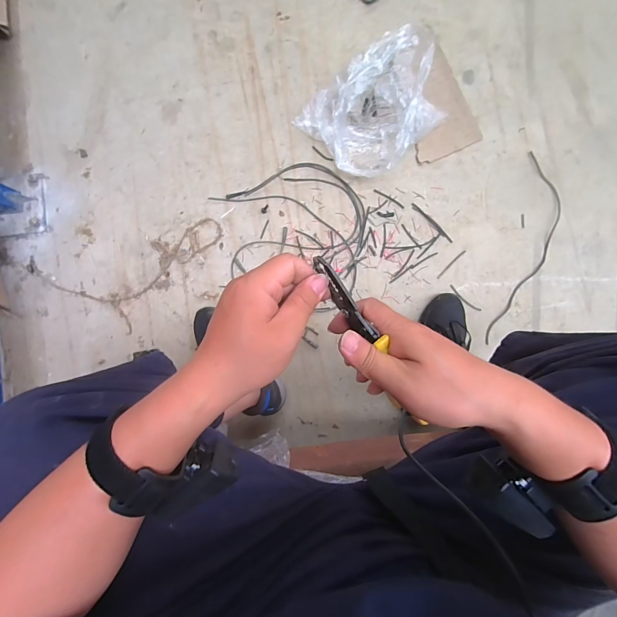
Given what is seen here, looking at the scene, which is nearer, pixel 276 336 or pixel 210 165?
pixel 276 336

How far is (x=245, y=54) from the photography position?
2.446ft

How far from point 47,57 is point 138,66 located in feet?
0.708

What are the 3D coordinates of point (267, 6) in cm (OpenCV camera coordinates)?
(-9.6, -71.4, 74.7)

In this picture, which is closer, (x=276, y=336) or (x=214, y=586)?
(x=276, y=336)

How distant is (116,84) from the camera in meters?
0.749

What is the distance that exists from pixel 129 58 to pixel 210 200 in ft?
1.299

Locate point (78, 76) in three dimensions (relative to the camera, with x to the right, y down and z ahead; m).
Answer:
(-0.543, -0.547, 0.745)

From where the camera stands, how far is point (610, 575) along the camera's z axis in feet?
0.759

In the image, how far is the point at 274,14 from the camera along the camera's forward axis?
29.40 inches

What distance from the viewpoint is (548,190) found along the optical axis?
743 millimetres

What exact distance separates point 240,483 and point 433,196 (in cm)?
70.7

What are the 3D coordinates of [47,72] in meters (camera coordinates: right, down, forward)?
(-0.619, -0.560, 0.750)

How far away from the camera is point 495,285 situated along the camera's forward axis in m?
0.748

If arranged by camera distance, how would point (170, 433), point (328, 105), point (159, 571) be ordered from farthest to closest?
point (328, 105) > point (159, 571) > point (170, 433)

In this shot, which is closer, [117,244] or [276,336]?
[276,336]

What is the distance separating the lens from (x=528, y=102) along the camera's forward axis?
2.461ft

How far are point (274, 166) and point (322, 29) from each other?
0.336 m

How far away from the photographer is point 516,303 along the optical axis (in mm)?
754

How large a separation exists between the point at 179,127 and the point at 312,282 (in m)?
0.721

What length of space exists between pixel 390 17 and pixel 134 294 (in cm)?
89.3

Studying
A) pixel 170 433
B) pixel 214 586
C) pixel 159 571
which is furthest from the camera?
pixel 214 586

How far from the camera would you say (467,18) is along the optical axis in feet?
2.497
